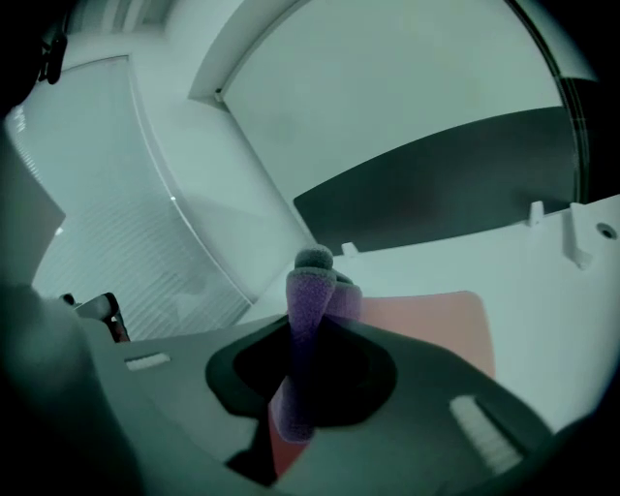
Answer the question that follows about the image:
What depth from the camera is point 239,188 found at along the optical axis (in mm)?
623

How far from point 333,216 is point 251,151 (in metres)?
0.641

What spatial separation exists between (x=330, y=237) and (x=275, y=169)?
1.504 ft

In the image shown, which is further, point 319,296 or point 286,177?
point 286,177

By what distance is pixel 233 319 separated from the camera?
53.1cm

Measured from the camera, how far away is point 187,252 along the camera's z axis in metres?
0.455

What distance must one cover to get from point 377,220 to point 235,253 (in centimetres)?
52.6

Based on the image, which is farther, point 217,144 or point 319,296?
point 217,144

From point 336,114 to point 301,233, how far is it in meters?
0.615

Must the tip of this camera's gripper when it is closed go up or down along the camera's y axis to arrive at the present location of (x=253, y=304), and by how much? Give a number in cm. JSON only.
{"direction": "down", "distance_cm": 20.5}

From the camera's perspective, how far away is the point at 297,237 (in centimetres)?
82.9

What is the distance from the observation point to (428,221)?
11.46 inches

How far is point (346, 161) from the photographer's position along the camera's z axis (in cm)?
50.6

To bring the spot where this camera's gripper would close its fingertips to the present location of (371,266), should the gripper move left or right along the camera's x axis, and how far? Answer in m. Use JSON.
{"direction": "right", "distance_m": 0.180}

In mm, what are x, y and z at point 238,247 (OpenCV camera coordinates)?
(-285, 15, 578)

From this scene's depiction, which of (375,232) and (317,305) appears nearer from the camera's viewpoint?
(317,305)

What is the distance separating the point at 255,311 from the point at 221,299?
0.148 m

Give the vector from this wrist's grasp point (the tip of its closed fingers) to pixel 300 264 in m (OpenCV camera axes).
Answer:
(0.002, -0.037, 0.005)

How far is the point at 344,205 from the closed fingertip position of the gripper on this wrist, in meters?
0.336

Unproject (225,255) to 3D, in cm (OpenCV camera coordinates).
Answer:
(-32.2, 4.5, 53.1)

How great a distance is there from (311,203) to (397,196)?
0.238 m

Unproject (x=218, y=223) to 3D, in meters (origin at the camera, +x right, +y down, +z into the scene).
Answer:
(-0.355, -0.082, 0.532)

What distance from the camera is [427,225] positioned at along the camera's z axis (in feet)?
0.975

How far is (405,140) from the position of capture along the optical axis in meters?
0.374

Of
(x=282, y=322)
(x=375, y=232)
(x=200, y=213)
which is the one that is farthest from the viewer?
(x=200, y=213)

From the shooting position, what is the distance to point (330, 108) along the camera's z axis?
416 millimetres

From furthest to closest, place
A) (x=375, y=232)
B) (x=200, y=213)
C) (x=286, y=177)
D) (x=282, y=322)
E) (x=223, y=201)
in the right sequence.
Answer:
(x=286, y=177) > (x=223, y=201) > (x=200, y=213) > (x=375, y=232) > (x=282, y=322)
